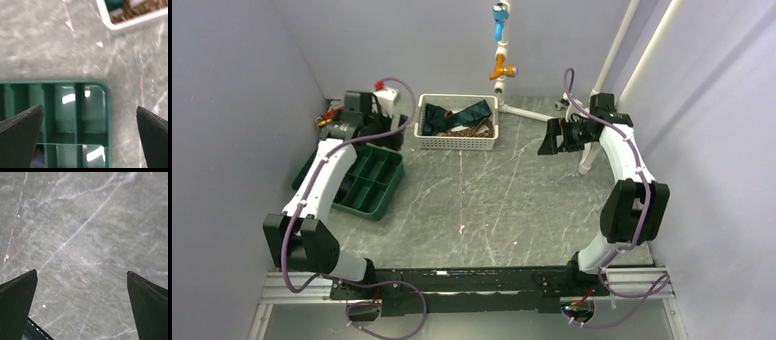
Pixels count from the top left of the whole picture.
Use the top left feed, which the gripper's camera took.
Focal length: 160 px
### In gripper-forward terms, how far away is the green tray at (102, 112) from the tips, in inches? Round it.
That'd be 4 inches.

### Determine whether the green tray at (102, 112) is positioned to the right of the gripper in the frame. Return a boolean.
True

